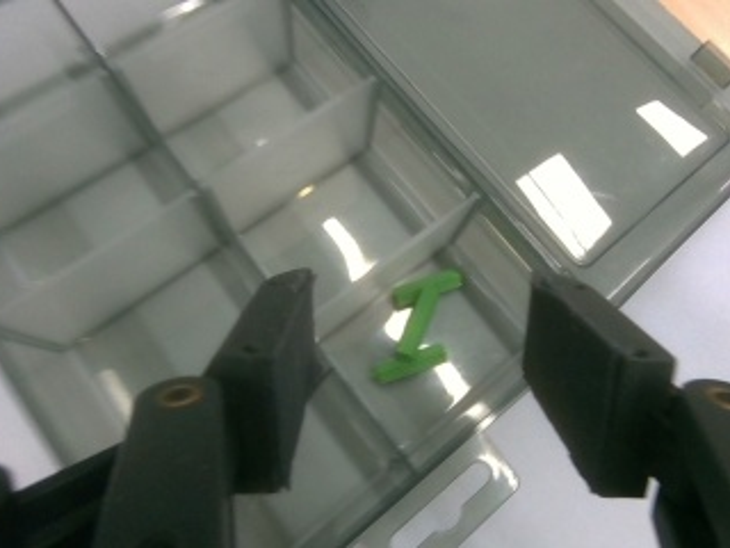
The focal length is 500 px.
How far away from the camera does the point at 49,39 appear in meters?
0.177

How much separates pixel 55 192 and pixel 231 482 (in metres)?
0.154

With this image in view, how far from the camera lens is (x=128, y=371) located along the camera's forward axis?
161mm

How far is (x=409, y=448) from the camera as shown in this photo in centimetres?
15.9

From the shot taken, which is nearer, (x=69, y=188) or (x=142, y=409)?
(x=142, y=409)

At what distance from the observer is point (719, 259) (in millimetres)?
186

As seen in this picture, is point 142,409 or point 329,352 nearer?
point 142,409

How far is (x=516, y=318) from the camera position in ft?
0.572

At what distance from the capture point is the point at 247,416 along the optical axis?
0.070 m

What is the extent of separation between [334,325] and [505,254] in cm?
6.8

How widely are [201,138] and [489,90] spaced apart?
0.113 meters

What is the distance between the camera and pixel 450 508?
0.121 m

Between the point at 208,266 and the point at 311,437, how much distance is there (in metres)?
0.067

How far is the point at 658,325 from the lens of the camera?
6.98 inches

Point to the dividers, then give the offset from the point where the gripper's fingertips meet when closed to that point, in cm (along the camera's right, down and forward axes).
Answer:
(238, 172), offset (-4.7, -3.6, 3.1)

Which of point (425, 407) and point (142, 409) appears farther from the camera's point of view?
point (425, 407)

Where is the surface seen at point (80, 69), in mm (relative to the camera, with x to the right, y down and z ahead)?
(-108, -78, 189)

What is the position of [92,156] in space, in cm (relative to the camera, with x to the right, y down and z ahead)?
(-9.2, -4.0, 16.9)
